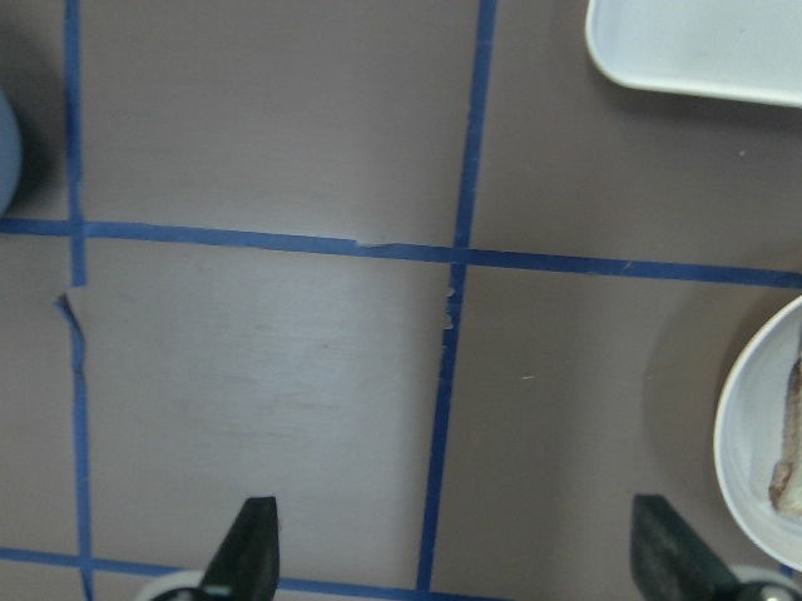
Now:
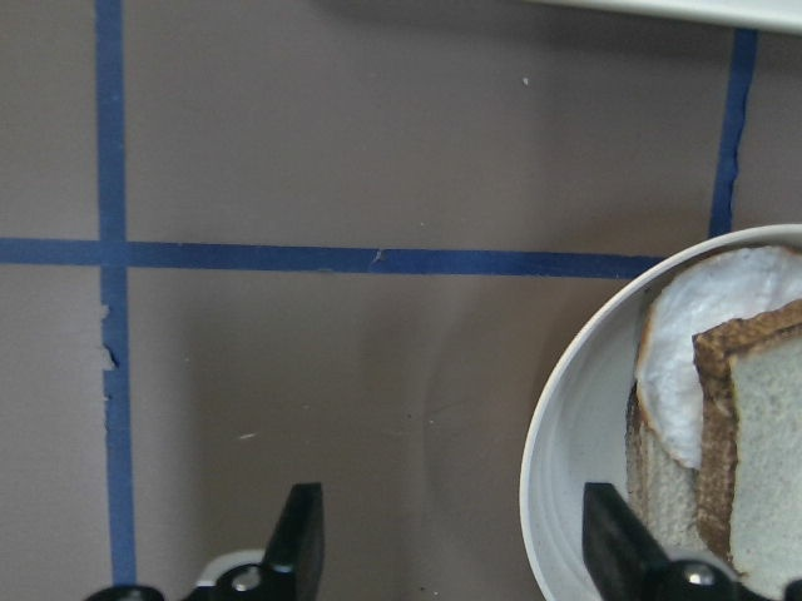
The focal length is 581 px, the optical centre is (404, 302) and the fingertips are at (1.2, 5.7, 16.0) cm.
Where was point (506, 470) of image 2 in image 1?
[698, 415]
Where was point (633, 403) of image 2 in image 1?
[795, 374]
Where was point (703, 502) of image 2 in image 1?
out of view
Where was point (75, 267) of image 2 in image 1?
[436, 263]
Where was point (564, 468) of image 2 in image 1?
[739, 417]
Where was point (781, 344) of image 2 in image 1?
out of view
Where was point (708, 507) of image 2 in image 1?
out of view
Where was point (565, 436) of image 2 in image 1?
[743, 395]
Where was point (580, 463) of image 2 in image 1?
[751, 414]
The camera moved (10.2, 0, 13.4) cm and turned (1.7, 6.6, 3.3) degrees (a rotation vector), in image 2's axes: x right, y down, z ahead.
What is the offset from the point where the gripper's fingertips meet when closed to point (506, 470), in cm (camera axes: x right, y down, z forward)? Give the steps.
Same point in image 1: (698, 415)
Lens distortion: small
Without the rotation = (698, 415) rotated by (-1.7, -6.6, -3.3) degrees = (626, 412)
Disparity in x = 626 - 506 = 120 px
Pixels from centre = 626 - 404 = 222 px
Depth = (focal length * move right - pixels from centre * move ahead) / disparity = (581 * 10.2 - 222 * 13.4) / 120 = (5926.2 - 2974.8) / 120 = 2951.4 / 120 = 24.6 cm
Right of the camera = (x - centre x) * depth / focal length = (506 - 404) * 24.6 / 581 = 4.3 cm
Down from the camera = (y - centre y) * depth / focal length = (470 - 302) * 24.6 / 581 = 7.1 cm
From the fingertips = (right, down, depth) - fingertips = (4.3, 7.1, 24.6) - (1.2, 5.7, 16.0) = (3.1, 1.4, 8.6) cm
Would the fingertips close on that exact spot? no
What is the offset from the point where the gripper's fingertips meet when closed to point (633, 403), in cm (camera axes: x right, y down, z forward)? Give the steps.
Same point in image 1: (795, 374)
Lens distortion: small
Without the rotation = (795, 374) rotated by (-1.7, -6.6, -3.3) degrees = (709, 367)
Disparity in x = 709 - 633 = 76 px
Pixels from centre = 709 - 404 = 305 px
Depth = (focal length * move right - pixels from centre * move ahead) / disparity = (581 * 10.2 - 305 * 13.4) / 76 = (5926.2 - 4087) / 76 = 1839.2 / 76 = 24.2 cm
Right of the camera = (x - centre x) * depth / focal length = (633 - 404) * 24.2 / 581 = 9.5 cm
Down from the camera = (y - centre y) * depth / focal length = (403 - 302) * 24.2 / 581 = 4.2 cm
From the fingertips = (right, down, depth) - fingertips = (9.5, 4.2, 24.2) - (1.2, 5.7, 16.0) = (8.3, -1.5, 8.2) cm
Would the fingertips close on that exact spot? no
